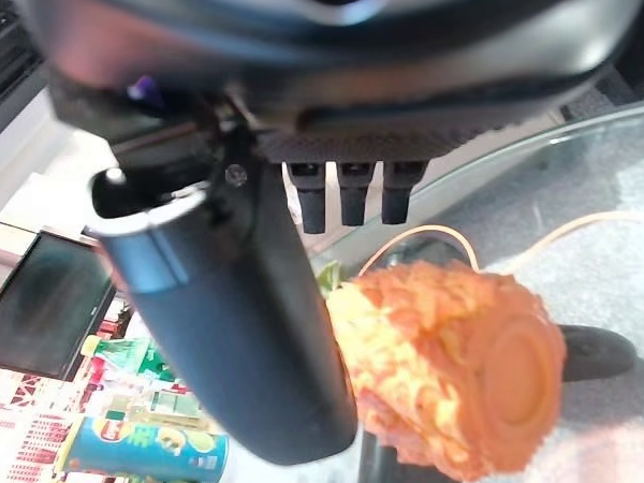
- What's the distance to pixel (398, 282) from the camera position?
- 154 mm
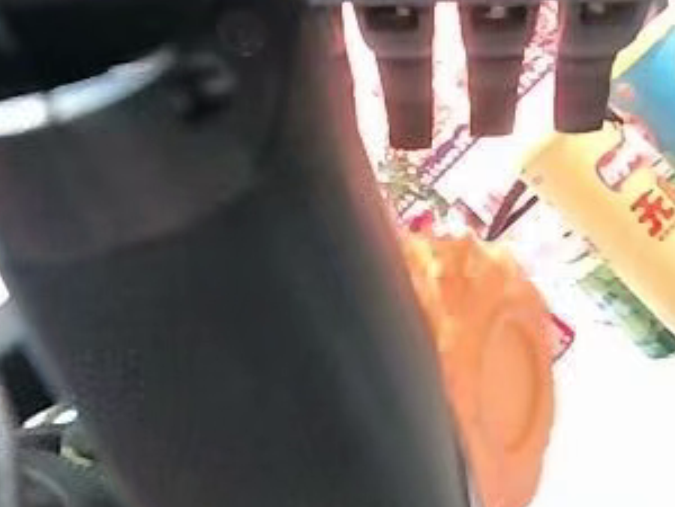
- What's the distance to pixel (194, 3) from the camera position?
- 52 mm
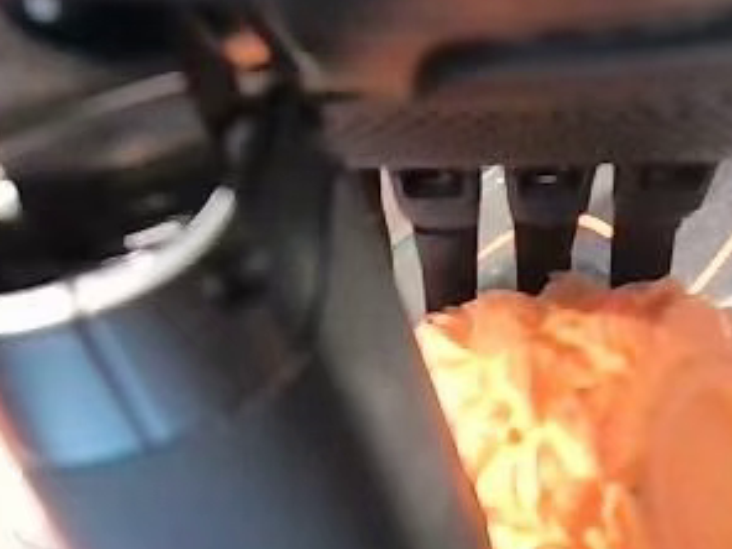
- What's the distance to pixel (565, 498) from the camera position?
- 103 mm
